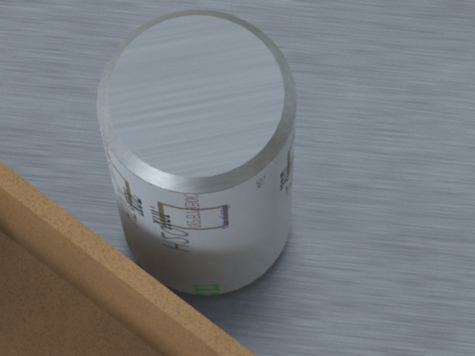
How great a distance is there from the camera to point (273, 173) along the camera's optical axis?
0.582 metres

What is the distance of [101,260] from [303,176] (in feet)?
0.392

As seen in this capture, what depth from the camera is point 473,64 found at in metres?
0.710

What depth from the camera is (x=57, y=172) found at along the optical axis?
27.40 inches

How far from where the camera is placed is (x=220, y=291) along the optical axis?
2.197 feet

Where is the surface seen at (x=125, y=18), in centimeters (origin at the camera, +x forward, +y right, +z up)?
(71.9, -4.6, 6.5)

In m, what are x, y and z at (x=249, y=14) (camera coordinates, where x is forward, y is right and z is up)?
(0.719, 0.005, 0.067)

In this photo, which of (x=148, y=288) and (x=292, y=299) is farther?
(x=292, y=299)

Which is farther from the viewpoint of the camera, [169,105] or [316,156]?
[316,156]

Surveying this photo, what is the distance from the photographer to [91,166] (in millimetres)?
697

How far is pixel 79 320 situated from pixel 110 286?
0.169 ft

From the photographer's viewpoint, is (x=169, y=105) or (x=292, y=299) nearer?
(x=169, y=105)

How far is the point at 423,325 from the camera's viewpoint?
0.672 m

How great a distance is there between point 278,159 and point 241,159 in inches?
0.63

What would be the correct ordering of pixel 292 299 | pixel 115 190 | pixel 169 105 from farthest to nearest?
pixel 292 299
pixel 115 190
pixel 169 105

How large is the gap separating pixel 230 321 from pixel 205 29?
13.9 centimetres

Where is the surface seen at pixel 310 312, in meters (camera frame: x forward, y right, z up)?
(0.674, 0.028, -0.052)

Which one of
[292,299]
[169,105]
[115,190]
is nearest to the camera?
[169,105]

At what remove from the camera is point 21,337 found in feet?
2.196

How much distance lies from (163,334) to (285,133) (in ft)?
0.329

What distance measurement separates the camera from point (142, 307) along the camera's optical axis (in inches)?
24.25

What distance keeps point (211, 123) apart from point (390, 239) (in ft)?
0.456

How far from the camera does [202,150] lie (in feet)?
1.862
